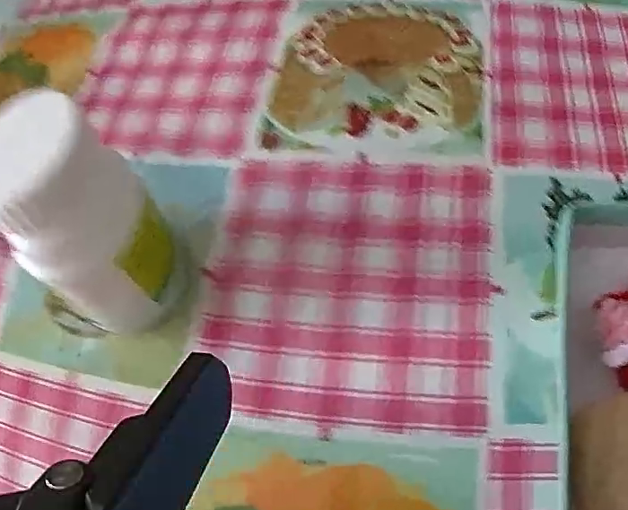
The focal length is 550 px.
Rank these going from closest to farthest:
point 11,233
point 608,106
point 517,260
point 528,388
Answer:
point 11,233 < point 528,388 < point 517,260 < point 608,106

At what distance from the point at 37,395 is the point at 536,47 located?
321mm

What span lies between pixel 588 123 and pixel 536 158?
0.038m

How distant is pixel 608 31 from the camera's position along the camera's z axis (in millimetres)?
272

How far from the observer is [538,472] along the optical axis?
18.3cm

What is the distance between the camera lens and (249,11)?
32.6 cm

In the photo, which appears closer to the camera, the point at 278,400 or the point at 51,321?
the point at 278,400

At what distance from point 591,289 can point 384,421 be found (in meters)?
0.101

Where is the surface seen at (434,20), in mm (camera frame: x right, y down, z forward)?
(67, -137, 295)

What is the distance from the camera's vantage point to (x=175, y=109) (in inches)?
11.83

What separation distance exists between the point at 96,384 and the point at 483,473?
0.558 feet

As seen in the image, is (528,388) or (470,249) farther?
(470,249)

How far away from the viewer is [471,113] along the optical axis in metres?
0.263

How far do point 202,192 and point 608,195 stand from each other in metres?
0.198

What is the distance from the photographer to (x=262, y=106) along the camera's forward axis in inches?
11.41

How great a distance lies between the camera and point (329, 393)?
0.705 ft

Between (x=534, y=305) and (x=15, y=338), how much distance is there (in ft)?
0.821

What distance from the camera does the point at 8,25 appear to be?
37.9 cm

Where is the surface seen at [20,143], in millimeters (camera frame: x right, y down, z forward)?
(-103, -35, 168)

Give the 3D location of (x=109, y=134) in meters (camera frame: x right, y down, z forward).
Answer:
(-0.122, -0.066, 0.301)

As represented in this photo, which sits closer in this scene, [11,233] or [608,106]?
[11,233]

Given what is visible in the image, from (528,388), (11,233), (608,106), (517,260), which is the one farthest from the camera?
(608,106)

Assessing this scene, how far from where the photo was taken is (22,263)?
192mm
